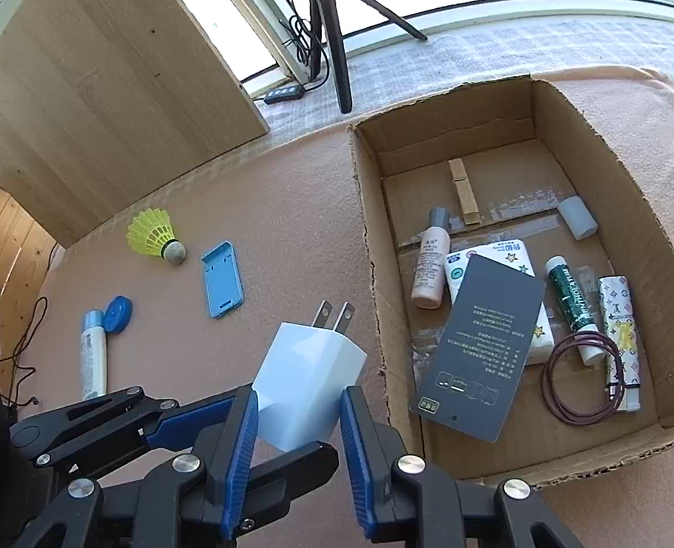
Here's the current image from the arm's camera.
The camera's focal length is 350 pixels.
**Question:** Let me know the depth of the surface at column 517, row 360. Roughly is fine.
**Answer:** 16 cm or so.

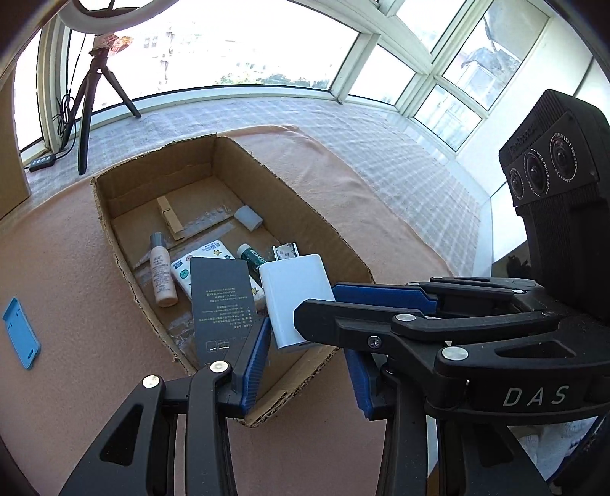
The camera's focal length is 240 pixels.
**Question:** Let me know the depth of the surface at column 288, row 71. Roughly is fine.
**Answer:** 55 cm or so.

